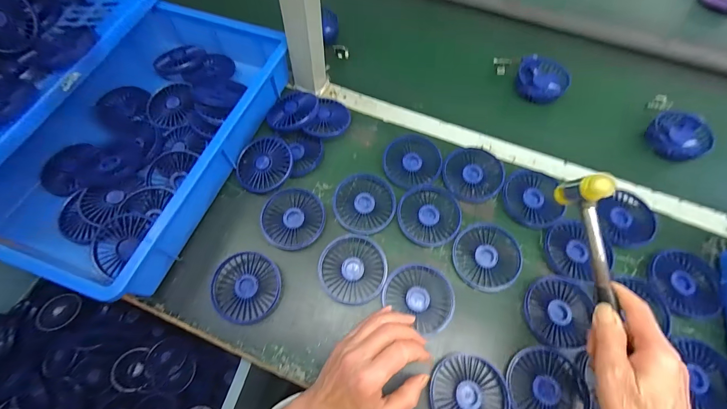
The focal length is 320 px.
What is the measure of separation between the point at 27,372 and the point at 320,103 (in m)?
0.911

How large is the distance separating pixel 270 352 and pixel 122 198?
0.962 ft

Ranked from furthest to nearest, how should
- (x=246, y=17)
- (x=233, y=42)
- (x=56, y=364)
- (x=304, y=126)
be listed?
(x=246, y=17), (x=56, y=364), (x=233, y=42), (x=304, y=126)

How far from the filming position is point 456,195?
47.0 centimetres

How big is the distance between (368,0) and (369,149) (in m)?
0.430

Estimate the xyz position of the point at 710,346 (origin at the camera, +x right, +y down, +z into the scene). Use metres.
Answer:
(0.425, 0.174, 0.391)

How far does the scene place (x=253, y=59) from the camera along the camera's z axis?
0.557 m

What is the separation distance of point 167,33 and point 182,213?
37.5 centimetres

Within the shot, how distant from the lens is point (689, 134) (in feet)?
1.753

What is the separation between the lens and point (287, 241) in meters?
0.438

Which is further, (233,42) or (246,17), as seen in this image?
(246,17)

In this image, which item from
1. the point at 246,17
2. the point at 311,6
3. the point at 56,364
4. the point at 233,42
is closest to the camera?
the point at 311,6

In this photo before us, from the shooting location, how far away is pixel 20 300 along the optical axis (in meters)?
0.777

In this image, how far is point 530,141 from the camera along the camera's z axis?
77.8cm

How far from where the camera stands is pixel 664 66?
0.675 m

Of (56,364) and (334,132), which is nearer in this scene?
(334,132)

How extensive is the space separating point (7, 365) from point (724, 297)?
53.08 inches

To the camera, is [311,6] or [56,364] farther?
[56,364]

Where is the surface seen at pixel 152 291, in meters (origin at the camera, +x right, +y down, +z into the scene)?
(-0.267, 0.110, 0.404)

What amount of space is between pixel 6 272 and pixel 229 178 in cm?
69.8

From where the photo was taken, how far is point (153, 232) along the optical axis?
1.190ft

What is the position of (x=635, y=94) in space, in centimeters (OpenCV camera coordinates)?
(61.0, -24.7, 71.7)

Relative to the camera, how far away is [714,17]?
0.726 m
